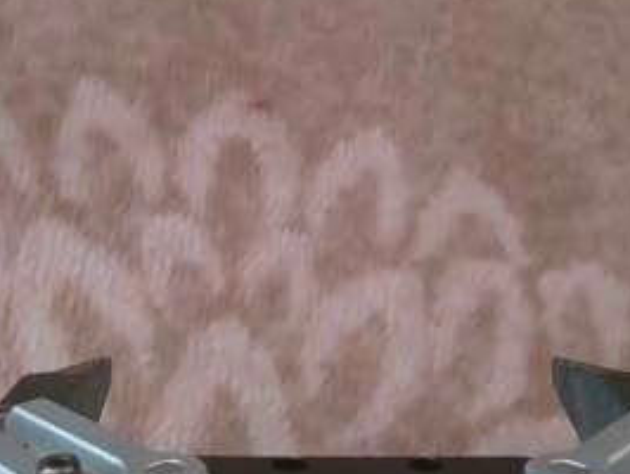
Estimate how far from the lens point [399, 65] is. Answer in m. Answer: The depth is 0.358 m.
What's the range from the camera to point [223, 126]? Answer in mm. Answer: That's 318 mm.
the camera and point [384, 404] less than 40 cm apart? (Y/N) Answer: Y
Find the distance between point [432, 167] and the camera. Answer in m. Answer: Looks like 0.336 m.
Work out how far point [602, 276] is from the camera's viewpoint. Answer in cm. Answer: Estimated at 33.0 cm.
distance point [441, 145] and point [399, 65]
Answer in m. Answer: Close to 0.040 m.
